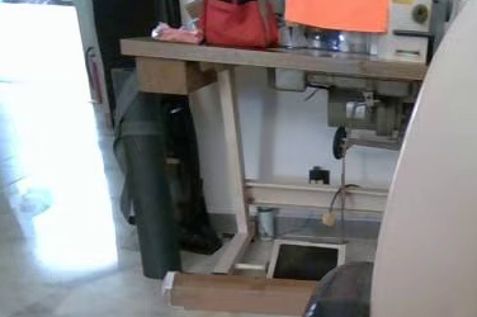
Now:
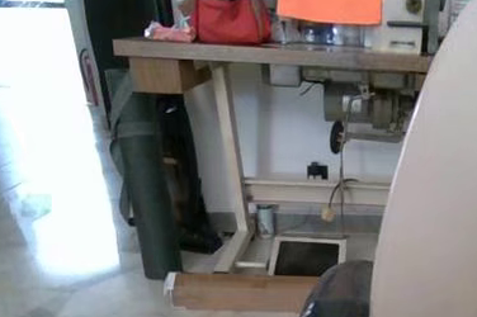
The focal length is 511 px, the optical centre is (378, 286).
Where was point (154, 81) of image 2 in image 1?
[159, 82]
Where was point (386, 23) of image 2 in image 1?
[392, 32]
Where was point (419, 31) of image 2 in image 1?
[424, 40]
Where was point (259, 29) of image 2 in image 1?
[266, 34]
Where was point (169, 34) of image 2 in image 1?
[176, 36]
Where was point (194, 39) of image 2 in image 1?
[201, 41]
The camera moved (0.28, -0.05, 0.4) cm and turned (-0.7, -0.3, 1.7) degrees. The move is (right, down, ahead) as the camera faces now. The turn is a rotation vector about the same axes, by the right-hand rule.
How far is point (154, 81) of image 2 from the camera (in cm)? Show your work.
Match in image 1: (159, 82)
Lens distortion: small
Without the rotation = (159, 82) rotated by (0.7, 0.3, -1.7) degrees = (155, 82)
Disparity in x = 155 − 154 = 1 px, too small to triangulate
Depth by eye ≈ 131.4 cm
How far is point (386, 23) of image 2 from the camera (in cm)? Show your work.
Match in image 1: (392, 32)
Lens distortion: small
Without the rotation = (392, 32) rotated by (0.7, 0.3, -1.7) degrees = (387, 24)
Disparity in x = 387 − 386 = 1 px, too small to triangulate
Depth by eye ≈ 136.7 cm
